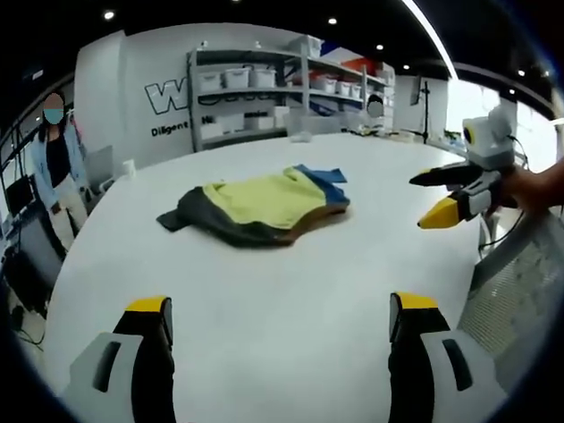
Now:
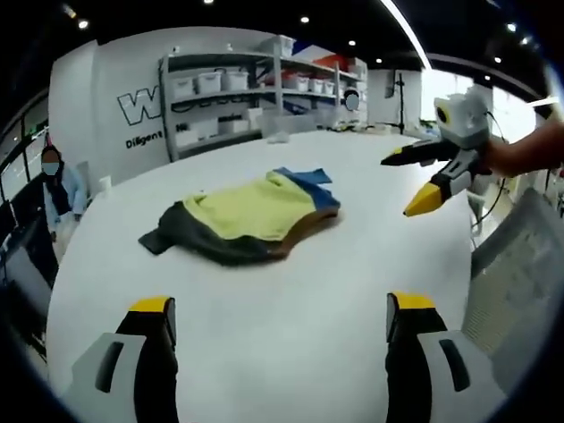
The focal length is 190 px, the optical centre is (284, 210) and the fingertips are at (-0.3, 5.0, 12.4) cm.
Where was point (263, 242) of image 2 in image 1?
[272, 229]
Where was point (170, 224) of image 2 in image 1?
[188, 206]
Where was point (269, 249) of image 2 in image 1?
[276, 235]
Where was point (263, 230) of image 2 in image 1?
[274, 218]
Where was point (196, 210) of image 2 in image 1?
[214, 196]
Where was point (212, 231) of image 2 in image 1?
[227, 215]
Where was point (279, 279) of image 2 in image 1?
[283, 263]
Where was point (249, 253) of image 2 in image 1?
[258, 237]
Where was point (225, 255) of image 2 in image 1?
[235, 236]
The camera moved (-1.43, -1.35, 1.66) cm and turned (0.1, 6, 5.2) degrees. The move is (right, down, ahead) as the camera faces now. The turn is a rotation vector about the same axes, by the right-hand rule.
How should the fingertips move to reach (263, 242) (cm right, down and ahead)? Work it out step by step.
In image 1: (272, 229)
Lens distortion: small
Without the rotation = (272, 229) rotated by (-0.1, -6, -5.2) degrees = (254, 231)
Disparity in y = 231 - 242 = -11 px
Pixels from centre = 231 - 210 = 21 px
Depth = (focal length * move down - pixels from centre * move ahead) / disparity = (190 * (-1.35) - 21 * 1.66) / (-11) = (-256.5 - 34.86) / (-11) = -291.36 / (-11) = 26.5 cm
Right of the camera = (x - centre x) * depth / focal length = (263 - 284) * 26.5 / 190 = -2.9 cm
Down from the camera = (y - centre y) * depth / focal length = (242 - 210) * 26.5 / 190 = 4.5 cm
Offset = (right, down, depth) - fingertips = (-2.9, 4.5, 26.5) - (-0.3, 5.0, 12.4) = (-2.6, -0.5, 14.1) cm
Would closing now pinch that exact spot? no
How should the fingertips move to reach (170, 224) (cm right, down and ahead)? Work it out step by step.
In image 1: (188, 206)
Lens distortion: too large to triangulate
Estimated depth ≈ 28.5 cm
Right of the camera ≈ -19.7 cm
Down from the camera ≈ 2.5 cm
Offset = (right, down, depth) - fingertips = (-19.7, 2.5, 28.5) - (-0.3, 5.0, 12.4) = (-19.4, -2.5, 16.1) cm
Would closing now pinch that exact spot? no
